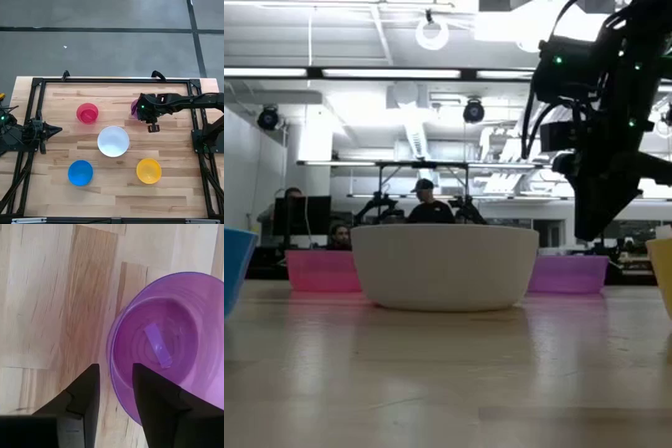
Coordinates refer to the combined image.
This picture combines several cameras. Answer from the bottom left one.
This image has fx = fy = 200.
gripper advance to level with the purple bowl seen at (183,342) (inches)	3.3
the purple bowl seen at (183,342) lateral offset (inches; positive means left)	-2.8
